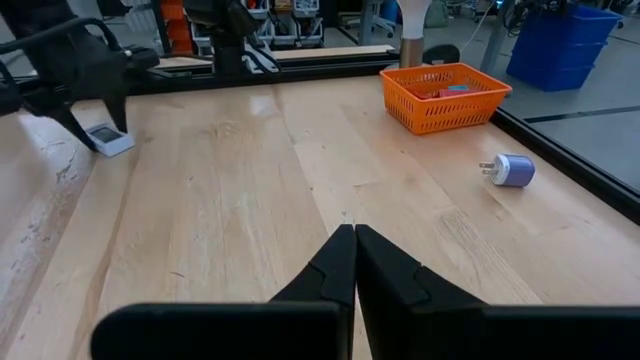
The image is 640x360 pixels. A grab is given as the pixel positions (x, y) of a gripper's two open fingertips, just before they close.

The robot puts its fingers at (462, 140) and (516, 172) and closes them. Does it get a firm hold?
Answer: No

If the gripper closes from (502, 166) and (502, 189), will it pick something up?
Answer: Yes

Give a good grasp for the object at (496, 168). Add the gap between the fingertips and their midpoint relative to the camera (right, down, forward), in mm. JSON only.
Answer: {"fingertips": [[474, 158], [536, 195]], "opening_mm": 80, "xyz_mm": [207, -7, 367]}

